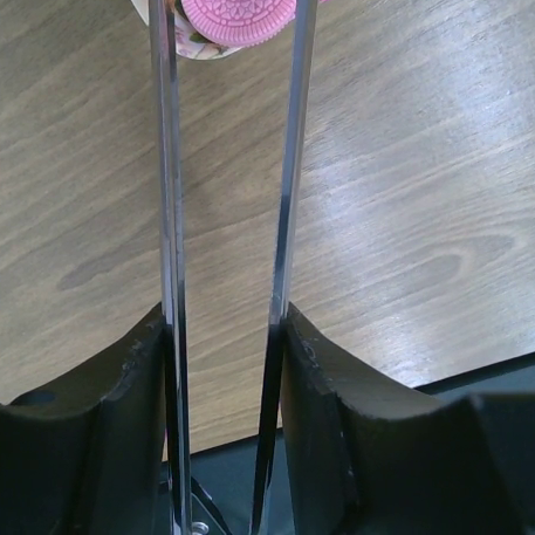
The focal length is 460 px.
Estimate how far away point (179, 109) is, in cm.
19.2
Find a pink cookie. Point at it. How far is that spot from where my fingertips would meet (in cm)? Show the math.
Where the fingertips would meet: at (224, 312), depth: about 14.9 cm
Pink cookie: at (238, 8), depth: about 15.4 cm
Forward = object depth - fingertip depth = 15.4 - 14.9 = 0.5 cm
Right of the fingertips: about 0.5 cm
Down from the fingertips: about -10.2 cm
Straight-line distance = sqrt(forward^2 + right^2 + down^2) = sqrt(0.5^2 + 0.5^2 + (-10.2)^2) = 10.2 cm
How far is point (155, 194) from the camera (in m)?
0.210
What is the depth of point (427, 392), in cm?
24.9
